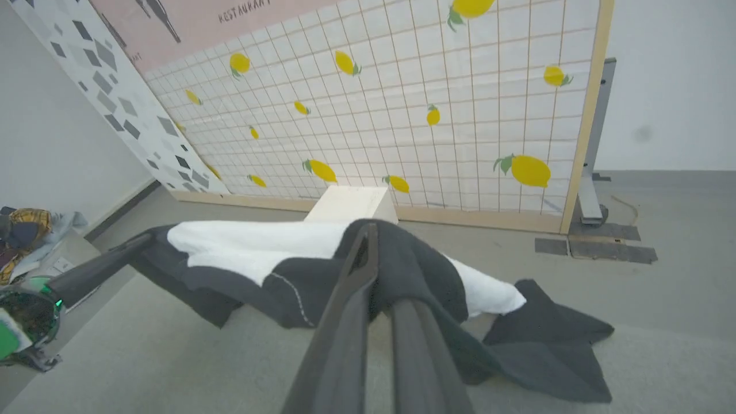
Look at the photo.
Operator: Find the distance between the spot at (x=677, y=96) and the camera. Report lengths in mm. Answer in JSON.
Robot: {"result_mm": 573}
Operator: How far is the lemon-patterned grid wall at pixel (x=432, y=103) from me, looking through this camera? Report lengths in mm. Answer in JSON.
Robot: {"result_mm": 623}
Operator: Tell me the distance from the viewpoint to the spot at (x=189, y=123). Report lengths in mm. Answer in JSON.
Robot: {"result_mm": 1023}
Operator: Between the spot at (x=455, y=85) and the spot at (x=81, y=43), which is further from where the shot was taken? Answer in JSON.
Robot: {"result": "spot at (x=81, y=43)"}
